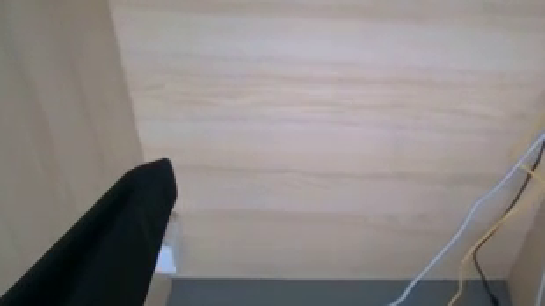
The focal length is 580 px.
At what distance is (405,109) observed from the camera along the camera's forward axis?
931 millimetres

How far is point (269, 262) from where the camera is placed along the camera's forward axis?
47.27 inches

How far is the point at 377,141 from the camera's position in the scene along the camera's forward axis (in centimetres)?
97.6

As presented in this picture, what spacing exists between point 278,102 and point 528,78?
38.7 centimetres

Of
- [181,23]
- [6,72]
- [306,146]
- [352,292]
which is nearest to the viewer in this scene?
[6,72]

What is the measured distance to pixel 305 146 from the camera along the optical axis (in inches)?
39.17

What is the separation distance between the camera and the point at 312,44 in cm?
86.8

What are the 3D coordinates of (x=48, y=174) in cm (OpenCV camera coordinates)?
(-23.8, 2.6, 68.1)

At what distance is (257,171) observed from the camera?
1.03 meters

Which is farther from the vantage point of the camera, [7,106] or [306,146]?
[306,146]

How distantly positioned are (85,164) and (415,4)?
0.48 m

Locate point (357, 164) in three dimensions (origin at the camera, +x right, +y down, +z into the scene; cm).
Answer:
(14.9, 2.1, 101.2)

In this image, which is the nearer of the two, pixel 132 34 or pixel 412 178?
pixel 132 34

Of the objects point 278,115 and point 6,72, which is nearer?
point 6,72

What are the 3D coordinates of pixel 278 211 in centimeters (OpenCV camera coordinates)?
(1.5, 11.1, 110.2)

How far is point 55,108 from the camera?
0.70 m

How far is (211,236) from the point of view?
1153 mm

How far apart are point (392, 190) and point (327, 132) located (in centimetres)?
17.7

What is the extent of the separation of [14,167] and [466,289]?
90.9 centimetres

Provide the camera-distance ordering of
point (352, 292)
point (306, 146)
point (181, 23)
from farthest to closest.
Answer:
point (352, 292), point (306, 146), point (181, 23)

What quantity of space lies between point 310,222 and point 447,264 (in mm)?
311

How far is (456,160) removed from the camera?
39.08 inches

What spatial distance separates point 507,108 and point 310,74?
0.32 metres
